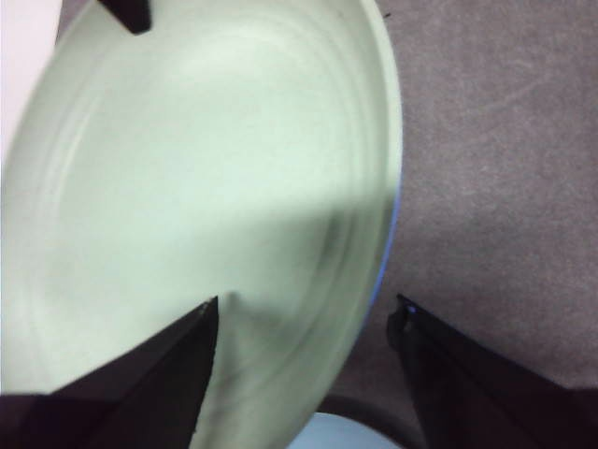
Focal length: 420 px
Do you know how far the fingertips are from the plate at pixel <206, 186>? (in mm)
Answer:
67 millimeters
